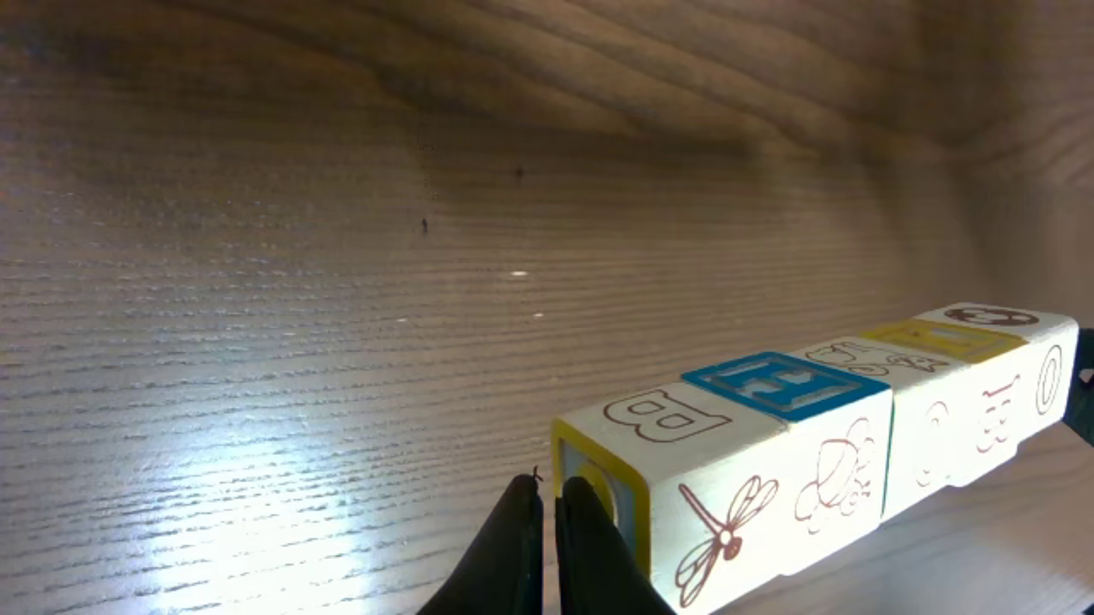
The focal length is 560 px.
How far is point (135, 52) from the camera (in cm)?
13.8
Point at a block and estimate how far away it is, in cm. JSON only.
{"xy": [730, 460], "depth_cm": 9.1}
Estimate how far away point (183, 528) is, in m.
0.161
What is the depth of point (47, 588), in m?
0.148
